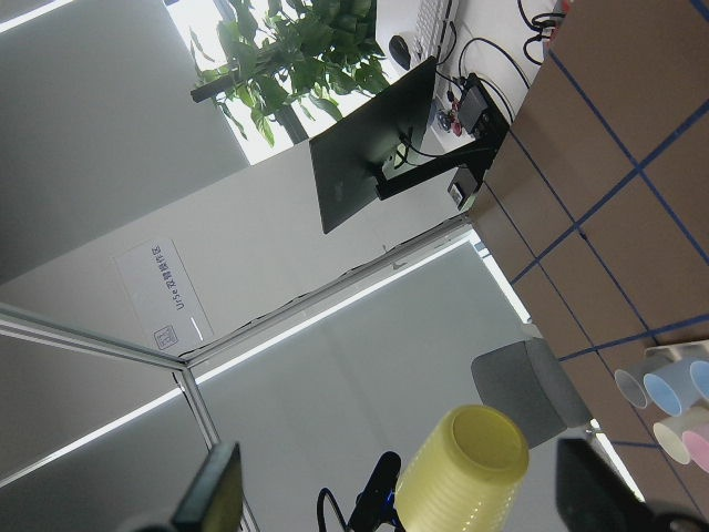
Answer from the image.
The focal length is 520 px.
the cup located at (465, 466) distance to camera:
1.1 ft
point (478, 191) or point (605, 344) in front:
point (605, 344)
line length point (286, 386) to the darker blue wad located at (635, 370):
darker blue wad not visible
